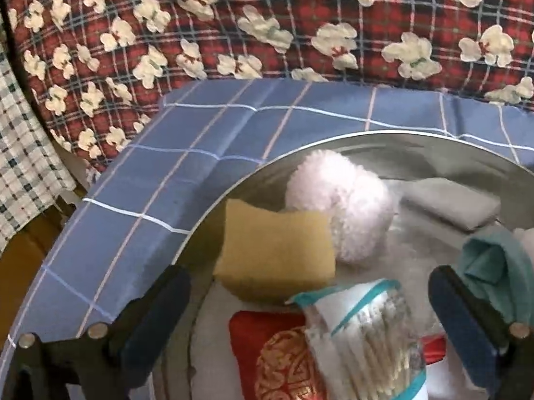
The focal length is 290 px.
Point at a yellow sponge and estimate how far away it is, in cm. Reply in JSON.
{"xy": [275, 251], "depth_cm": 13.6}
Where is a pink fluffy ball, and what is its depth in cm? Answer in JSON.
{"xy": [340, 205], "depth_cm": 15.2}
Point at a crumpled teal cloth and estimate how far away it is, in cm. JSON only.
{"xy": [503, 275], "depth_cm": 12.6}
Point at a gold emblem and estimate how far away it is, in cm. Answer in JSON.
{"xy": [288, 380], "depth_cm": 11.7}
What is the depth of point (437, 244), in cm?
17.4
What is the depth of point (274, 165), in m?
0.189
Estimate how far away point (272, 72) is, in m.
0.407
